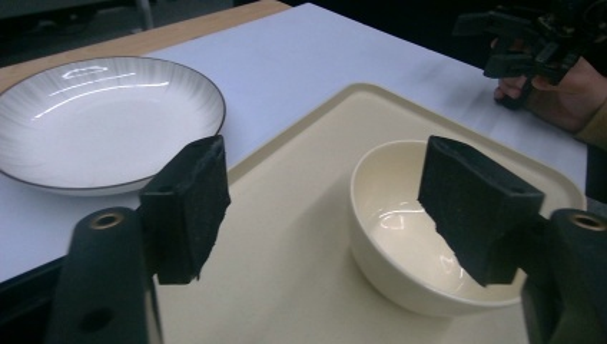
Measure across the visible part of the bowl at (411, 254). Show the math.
Actual span ≈ 10.7 cm
Edges: (359, 160), (471, 312)
Span in the image = √((471 − 359)² + (312 − 160)²) = 189 px
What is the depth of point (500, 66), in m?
0.316
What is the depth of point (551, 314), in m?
0.063
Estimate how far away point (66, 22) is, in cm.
176.0
